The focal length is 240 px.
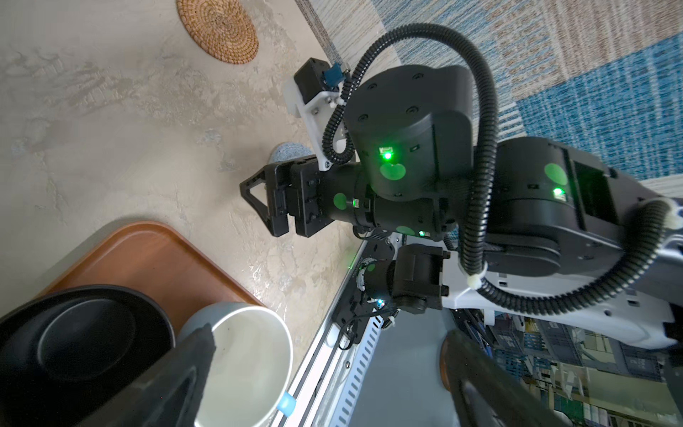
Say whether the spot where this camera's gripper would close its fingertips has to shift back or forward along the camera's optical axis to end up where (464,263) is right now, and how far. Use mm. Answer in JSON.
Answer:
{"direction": "forward", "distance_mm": 51}

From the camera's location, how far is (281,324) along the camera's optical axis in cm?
20.7

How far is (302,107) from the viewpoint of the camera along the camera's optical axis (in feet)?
0.719

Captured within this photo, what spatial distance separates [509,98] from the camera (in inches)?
16.77

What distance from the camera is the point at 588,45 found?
1.125 ft

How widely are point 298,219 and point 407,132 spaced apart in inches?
5.13

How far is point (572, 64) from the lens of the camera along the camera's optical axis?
1.185ft

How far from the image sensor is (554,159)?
144 millimetres

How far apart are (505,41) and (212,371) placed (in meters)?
0.573

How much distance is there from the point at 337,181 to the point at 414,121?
0.104m

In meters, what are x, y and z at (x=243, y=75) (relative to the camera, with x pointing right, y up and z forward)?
(-0.123, 0.178, 0.348)

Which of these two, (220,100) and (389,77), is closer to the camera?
(389,77)

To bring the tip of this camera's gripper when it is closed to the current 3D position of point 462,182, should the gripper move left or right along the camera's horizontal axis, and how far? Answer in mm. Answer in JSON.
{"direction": "right", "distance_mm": 82}

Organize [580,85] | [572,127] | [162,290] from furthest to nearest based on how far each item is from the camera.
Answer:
[572,127], [580,85], [162,290]

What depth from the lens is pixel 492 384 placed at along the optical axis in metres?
0.068

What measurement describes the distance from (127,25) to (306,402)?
48.0 centimetres

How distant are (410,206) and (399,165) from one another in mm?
50

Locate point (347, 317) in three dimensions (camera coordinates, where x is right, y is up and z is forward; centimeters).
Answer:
(3.2, -16.9, 38.8)

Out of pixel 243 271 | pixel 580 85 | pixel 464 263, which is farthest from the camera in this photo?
pixel 580 85

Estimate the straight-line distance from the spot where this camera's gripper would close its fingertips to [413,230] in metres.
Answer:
0.121

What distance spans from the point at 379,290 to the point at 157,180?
33.0 cm

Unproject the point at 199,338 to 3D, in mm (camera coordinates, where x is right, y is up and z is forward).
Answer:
(-46, -45, 86)

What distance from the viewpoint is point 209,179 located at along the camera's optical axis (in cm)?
29.2

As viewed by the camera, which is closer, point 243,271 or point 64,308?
point 64,308

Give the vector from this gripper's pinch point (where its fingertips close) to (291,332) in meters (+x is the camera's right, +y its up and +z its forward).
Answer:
(-0.049, -0.112, 0.234)

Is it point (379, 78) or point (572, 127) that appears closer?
point (379, 78)

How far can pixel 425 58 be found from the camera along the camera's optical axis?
45.1 centimetres
